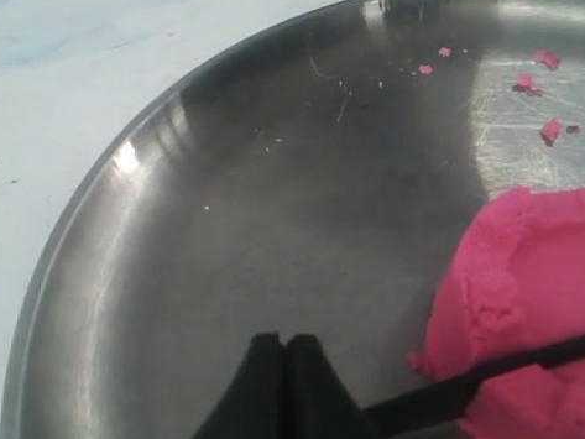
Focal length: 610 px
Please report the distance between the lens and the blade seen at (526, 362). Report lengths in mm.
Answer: 120
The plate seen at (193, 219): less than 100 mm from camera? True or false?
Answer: False.
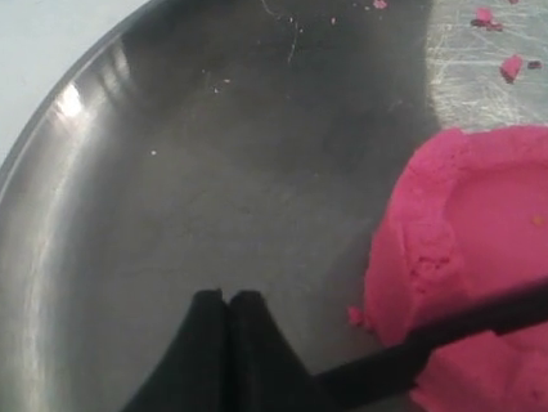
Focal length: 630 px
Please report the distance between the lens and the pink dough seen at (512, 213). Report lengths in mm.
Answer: 134
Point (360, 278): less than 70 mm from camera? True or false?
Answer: False.
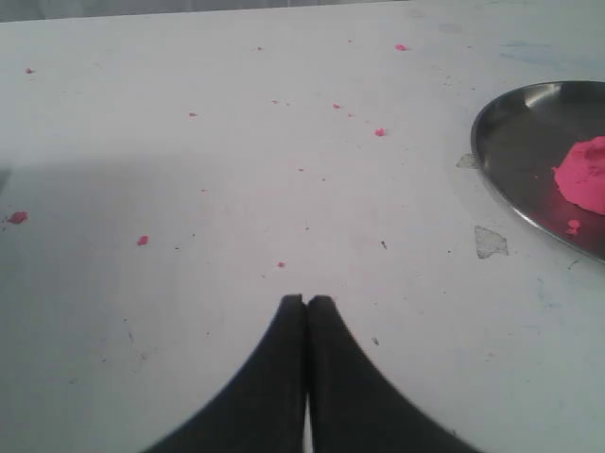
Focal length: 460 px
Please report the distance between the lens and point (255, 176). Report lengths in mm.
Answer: 375
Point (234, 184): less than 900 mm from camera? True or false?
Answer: True.
